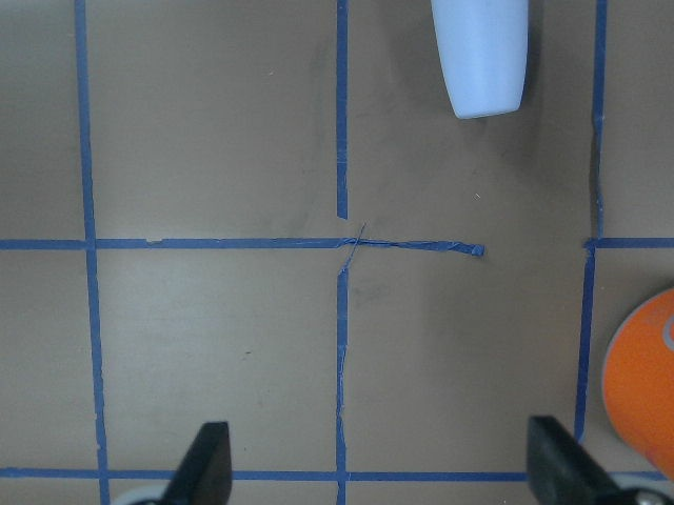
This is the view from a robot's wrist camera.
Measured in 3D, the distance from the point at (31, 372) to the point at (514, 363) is 49cm.
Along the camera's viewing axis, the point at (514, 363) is 48cm out.
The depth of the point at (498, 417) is 49cm.
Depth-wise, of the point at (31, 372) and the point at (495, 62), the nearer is the point at (495, 62).
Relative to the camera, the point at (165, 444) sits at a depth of 50cm.
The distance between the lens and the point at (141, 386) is 49cm.
